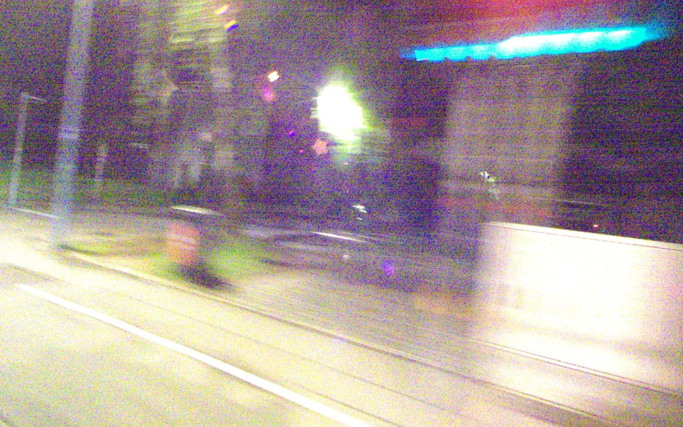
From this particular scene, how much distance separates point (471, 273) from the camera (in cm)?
1126

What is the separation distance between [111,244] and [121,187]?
51.0ft

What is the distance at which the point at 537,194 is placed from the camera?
60.8 feet

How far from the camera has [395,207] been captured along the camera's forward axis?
56.3 ft

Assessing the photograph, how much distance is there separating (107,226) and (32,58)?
14524mm

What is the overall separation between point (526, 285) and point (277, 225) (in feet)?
67.0

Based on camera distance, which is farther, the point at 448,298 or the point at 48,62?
the point at 48,62

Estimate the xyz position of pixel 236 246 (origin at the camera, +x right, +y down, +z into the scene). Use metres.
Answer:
(-2.40, 0.72, 10.06)

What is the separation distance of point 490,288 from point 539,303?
153 centimetres

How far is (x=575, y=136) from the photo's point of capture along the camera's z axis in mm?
11584

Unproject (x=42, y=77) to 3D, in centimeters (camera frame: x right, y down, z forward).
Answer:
(-1600, -703, 2345)

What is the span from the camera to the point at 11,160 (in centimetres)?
2687

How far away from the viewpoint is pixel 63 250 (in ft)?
25.7

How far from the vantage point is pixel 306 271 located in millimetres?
8520

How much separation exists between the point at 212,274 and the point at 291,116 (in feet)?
23.3

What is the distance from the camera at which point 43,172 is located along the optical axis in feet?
75.1

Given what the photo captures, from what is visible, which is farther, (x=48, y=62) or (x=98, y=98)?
(x=98, y=98)

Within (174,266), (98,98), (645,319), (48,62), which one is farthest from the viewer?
(98,98)

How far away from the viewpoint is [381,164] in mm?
17450

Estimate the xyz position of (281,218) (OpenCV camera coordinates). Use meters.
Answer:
(-4.08, 0.32, 29.86)

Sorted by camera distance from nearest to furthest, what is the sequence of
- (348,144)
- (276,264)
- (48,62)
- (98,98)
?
(276,264)
(348,144)
(48,62)
(98,98)

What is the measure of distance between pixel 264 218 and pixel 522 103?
25616 mm

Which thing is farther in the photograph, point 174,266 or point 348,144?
point 348,144
